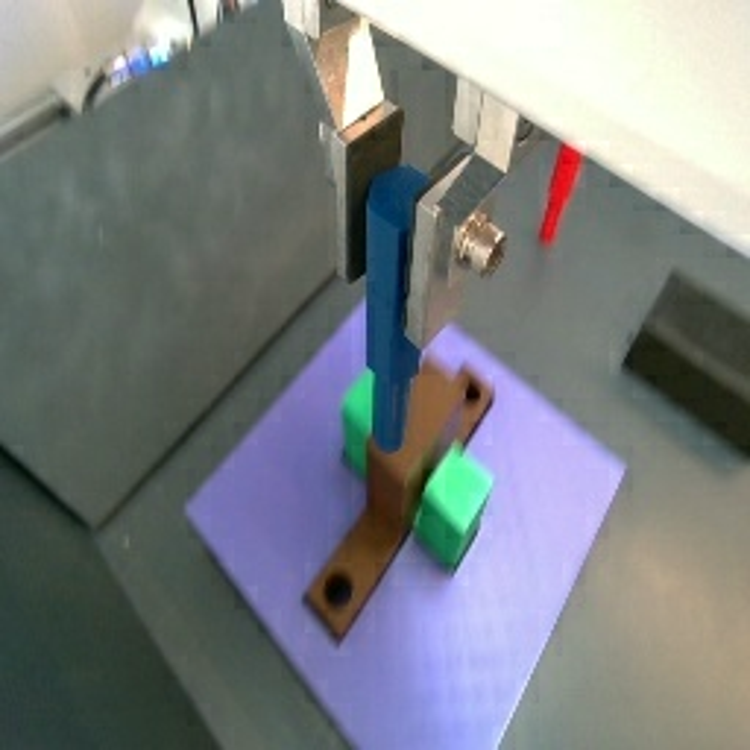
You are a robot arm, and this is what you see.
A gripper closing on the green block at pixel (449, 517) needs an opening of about 34 mm.
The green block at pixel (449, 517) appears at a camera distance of 267 mm.
